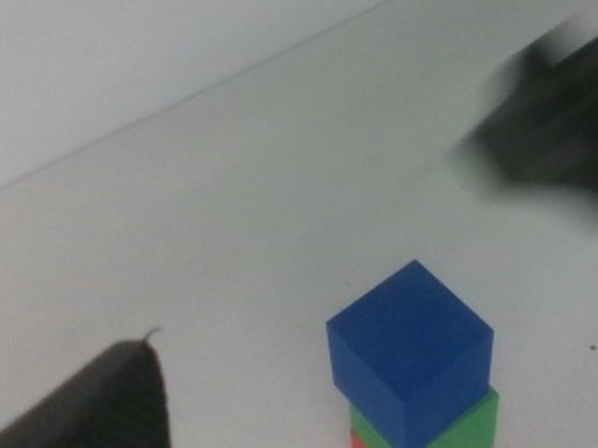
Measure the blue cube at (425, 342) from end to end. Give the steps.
Physical size ~ 7.1 cm
Edges: (351, 404), (468, 307)
Apparent size = sqrt((468 - 351)**2 + (404 - 307)**2) = 152 px
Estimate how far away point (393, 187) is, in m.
0.657
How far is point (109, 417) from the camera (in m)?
0.100
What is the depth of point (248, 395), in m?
0.550
